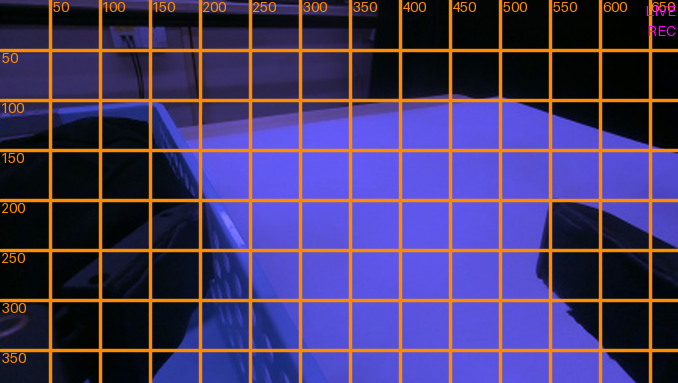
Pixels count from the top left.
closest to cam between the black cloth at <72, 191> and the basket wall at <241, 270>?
the basket wall
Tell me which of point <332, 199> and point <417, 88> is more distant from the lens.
point <417, 88>
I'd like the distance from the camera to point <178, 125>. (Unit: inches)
56.2 in
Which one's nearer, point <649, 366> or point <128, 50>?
point <649, 366>
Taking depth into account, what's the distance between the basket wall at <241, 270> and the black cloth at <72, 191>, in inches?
4.2 in
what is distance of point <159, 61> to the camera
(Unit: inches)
50.3 in
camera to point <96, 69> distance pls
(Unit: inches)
46.5 in
